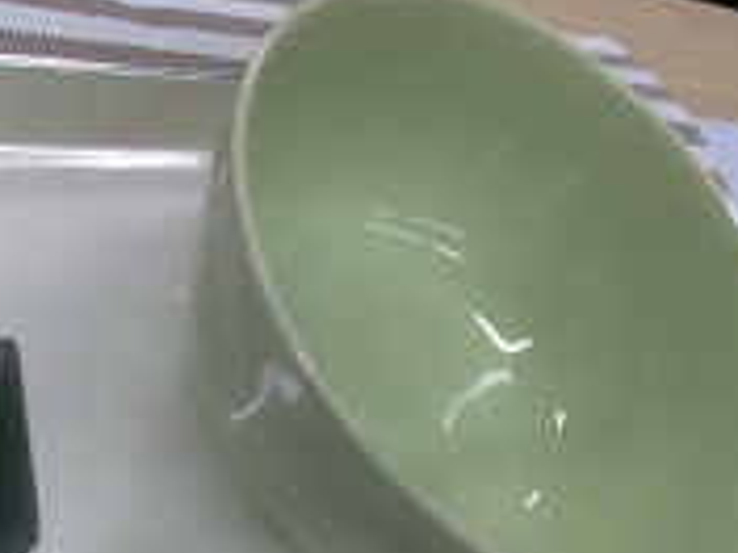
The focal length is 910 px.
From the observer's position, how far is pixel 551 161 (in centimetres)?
20.0

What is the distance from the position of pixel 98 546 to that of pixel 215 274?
0.057m

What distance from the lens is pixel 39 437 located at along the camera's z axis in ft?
0.518

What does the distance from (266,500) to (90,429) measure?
0.119ft

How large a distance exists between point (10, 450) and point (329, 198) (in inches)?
4.51

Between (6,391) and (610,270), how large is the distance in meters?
0.149

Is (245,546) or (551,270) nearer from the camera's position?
(245,546)

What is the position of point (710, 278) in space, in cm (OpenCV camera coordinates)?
(7.2, 0.1, 19.4)

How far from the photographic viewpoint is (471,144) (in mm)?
197

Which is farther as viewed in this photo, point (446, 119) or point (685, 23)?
point (685, 23)

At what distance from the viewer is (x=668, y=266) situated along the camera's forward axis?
199 millimetres

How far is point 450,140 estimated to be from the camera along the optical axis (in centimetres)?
19.5

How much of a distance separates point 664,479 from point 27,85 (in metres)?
0.148

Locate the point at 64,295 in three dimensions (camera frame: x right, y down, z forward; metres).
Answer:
(-0.059, 0.004, 0.175)

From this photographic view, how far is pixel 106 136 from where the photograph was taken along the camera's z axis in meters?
0.196

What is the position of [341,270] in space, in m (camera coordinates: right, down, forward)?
(-0.006, -0.001, 0.205)

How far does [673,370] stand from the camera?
0.194 m

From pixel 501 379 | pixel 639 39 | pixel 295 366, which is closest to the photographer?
pixel 295 366

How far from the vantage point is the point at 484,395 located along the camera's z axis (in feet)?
0.716

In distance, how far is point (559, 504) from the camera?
19.2 cm

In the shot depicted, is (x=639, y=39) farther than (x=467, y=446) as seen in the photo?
Yes

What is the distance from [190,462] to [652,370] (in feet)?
0.326

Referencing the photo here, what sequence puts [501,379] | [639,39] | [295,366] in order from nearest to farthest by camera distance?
[295,366] < [501,379] < [639,39]
